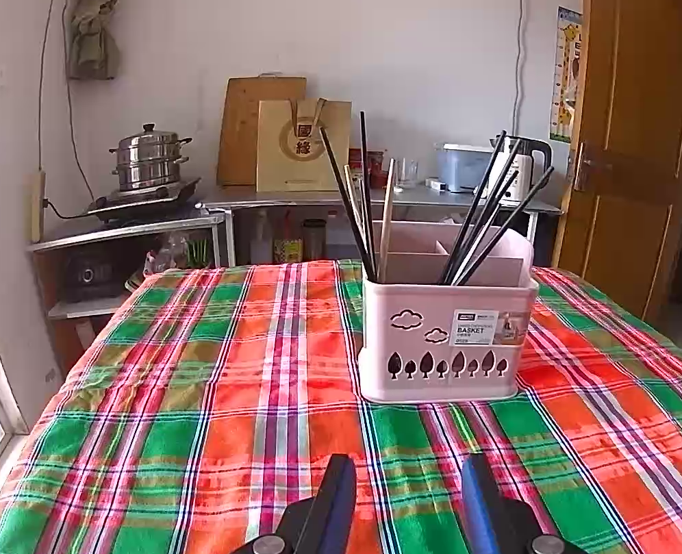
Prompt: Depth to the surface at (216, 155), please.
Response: 1.61 m.

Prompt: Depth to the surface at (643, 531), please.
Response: 0.19 m.

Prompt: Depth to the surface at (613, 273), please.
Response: 1.48 m.

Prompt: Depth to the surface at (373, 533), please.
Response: 0.22 m.

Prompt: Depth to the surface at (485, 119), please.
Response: 1.65 m.

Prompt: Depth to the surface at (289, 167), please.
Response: 1.40 m.

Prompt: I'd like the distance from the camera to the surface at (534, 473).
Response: 0.26 m.

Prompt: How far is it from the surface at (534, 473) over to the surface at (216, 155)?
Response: 1.63 m.

